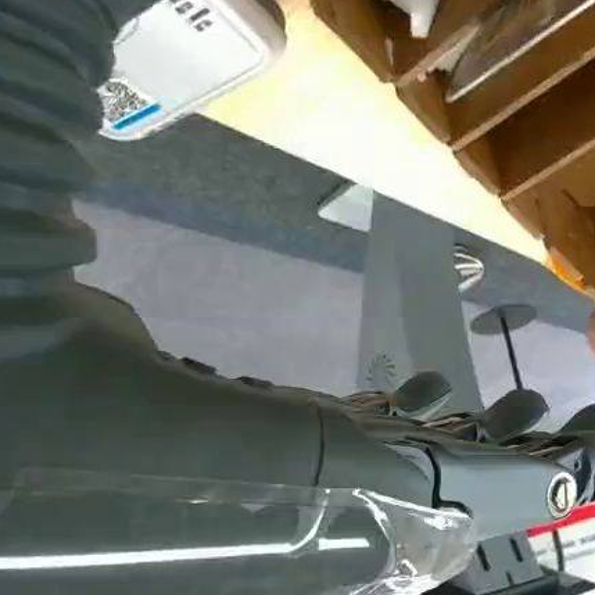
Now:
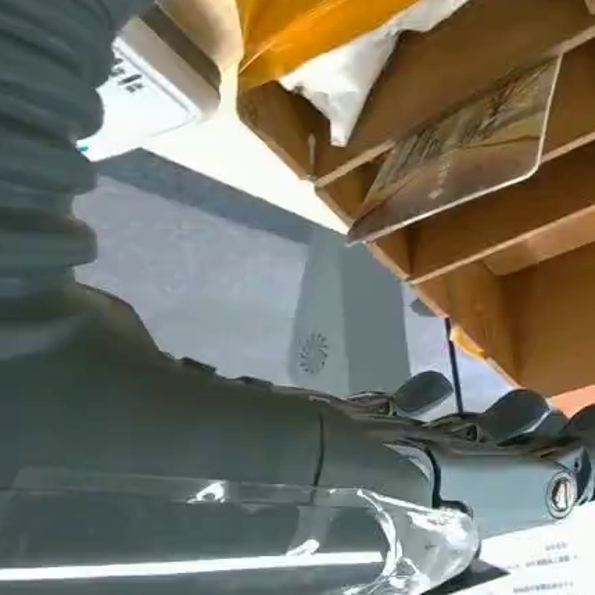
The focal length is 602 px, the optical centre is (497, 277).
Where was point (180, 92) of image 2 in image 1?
[249, 27]
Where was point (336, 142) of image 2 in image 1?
[416, 33]
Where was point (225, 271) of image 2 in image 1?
[287, 307]
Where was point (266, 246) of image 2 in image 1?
[324, 277]
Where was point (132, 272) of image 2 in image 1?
[200, 316]
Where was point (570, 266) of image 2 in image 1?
out of view
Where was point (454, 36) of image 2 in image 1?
out of view
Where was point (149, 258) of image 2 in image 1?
[215, 301]
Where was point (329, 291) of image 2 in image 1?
[390, 311]
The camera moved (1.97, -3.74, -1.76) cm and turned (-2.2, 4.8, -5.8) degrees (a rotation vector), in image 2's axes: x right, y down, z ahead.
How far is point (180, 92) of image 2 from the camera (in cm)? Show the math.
Same point in image 1: (249, 27)
Lens distortion: small
With the camera's turn undone = (249, 27) rotated by (2.2, -4.8, 5.8) degrees = (212, -39)
Shift in y = -39 − 92 = -131 px
Pixels from centre = -39 − 277 = -316 px
Depth = (focal length × move down − pixels from centre × move ahead) ÷ shift = (602 × (-3.74) − (-316) × (-1.76)) ÷ (-131) = (-2251.48 − 556.16) ÷ (-131) = -2807.64 ÷ (-131) = 21.4 cm
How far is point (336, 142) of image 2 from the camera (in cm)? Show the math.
Same point in image 1: (416, 33)
Lens distortion: small
With the camera's turn undone = (416, 33) rotated by (2.2, -4.8, 5.8) degrees = (389, -8)
Shift in y = -8 − 142 = -150 px
Pixels from centre = -8 − 277 = -285 px
Depth = (focal length × move down − pixels from centre × move ahead) ÷ shift = (602 × (-3.74) − (-285) × (-1.76)) ÷ (-150) = (-2251.48 − 501.6) ÷ (-150) = -2753.08 ÷ (-150) = 18.4 cm
